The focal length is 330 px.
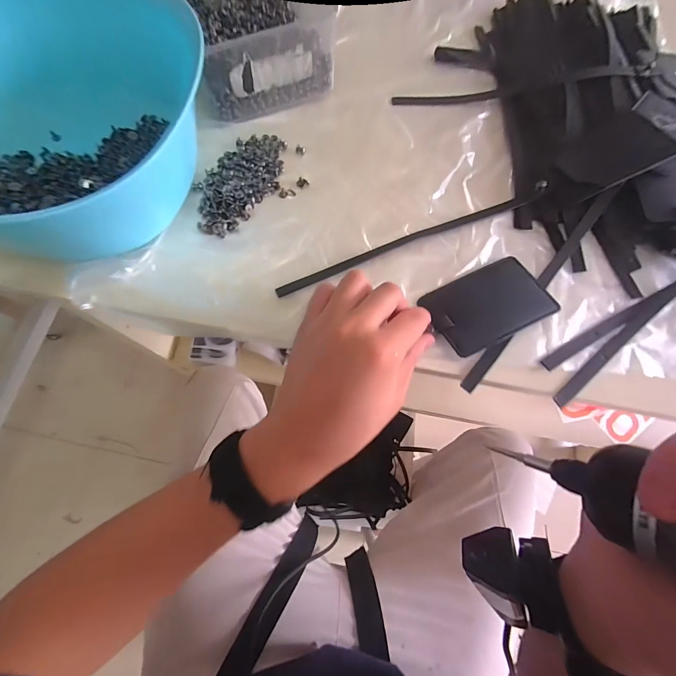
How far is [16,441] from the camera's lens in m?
0.896

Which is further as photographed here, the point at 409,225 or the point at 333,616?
the point at 333,616

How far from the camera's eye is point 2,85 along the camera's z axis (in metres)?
0.258

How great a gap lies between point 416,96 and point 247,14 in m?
0.190

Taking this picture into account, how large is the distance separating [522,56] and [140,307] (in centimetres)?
46.4

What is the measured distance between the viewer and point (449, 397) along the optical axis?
2.019 ft

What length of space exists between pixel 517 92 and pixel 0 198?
479 millimetres

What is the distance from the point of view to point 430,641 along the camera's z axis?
36.4 cm

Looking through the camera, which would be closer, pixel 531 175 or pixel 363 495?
pixel 531 175

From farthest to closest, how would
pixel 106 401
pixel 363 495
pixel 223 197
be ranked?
pixel 106 401 → pixel 363 495 → pixel 223 197

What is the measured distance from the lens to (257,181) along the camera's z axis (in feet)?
0.949

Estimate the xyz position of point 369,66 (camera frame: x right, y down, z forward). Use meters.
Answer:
(0.033, -0.290, 0.350)

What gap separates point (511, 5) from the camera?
38.1 cm

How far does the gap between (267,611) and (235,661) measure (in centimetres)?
4.7

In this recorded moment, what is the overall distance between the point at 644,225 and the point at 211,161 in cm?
38.0

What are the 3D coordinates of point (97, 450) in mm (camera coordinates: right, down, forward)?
(-679, 317, 925)

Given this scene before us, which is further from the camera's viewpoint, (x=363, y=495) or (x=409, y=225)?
(x=363, y=495)

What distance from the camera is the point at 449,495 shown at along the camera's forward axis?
477mm

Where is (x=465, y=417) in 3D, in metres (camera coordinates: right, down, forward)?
(0.235, 0.147, 0.605)

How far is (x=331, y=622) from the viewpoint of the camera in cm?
36.6

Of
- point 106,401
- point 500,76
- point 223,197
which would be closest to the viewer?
point 223,197

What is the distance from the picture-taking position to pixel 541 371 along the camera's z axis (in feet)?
0.844

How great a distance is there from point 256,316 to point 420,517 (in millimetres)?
398
